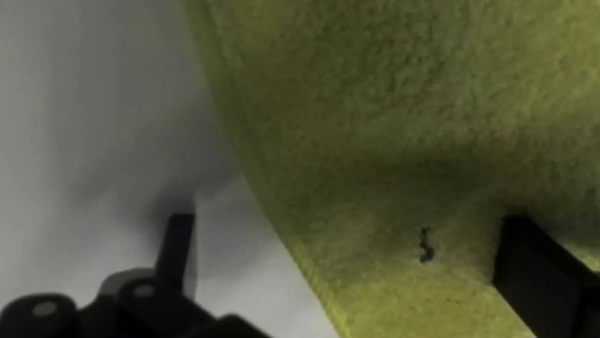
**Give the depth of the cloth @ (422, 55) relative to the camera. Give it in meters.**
0.139 meters, roughly.

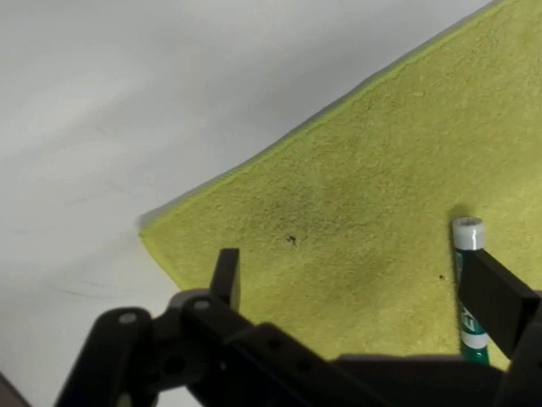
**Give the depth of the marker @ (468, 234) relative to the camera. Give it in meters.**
0.270 meters, roughly.

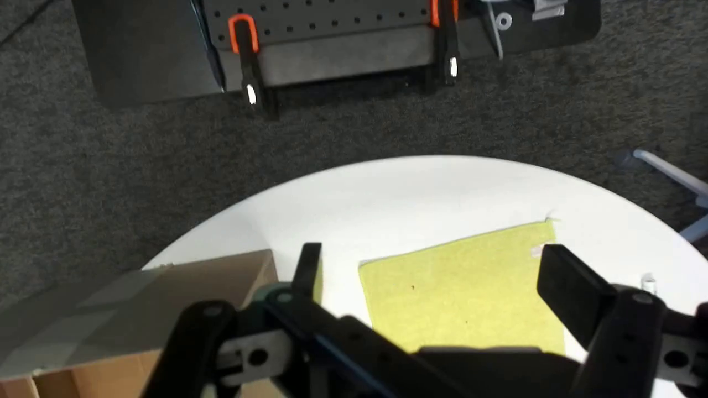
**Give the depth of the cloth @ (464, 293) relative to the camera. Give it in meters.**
0.661 meters, roughly.

